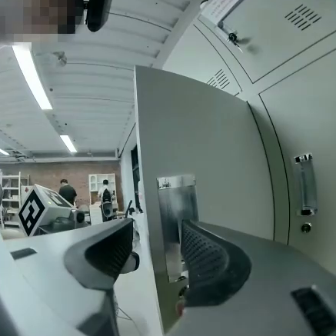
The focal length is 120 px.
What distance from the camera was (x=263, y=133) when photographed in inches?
8.00

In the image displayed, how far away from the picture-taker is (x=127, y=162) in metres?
3.932

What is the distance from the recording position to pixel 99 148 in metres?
3.870

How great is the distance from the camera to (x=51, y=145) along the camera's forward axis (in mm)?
2611

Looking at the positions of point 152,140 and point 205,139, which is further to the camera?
point 205,139

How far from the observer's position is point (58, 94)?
1.273 metres

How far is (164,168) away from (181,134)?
0.136ft

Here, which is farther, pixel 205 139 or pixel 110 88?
pixel 110 88

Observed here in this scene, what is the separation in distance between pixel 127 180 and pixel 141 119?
3.973 metres

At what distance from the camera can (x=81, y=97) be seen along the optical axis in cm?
154.9

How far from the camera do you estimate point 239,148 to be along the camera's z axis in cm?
15.0

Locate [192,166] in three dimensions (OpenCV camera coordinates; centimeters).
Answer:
(2.5, -0.2, 11.6)

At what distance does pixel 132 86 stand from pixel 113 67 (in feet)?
1.654

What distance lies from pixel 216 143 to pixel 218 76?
0.941 feet

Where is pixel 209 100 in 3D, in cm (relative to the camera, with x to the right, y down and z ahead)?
(5.8, -9.1, 14.0)

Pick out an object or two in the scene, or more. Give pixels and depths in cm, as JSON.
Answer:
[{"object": "metal latch plate", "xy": [171, 217], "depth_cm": 9.8}]

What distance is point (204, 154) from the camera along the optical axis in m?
0.124

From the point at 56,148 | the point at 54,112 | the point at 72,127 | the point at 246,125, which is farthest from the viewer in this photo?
the point at 56,148
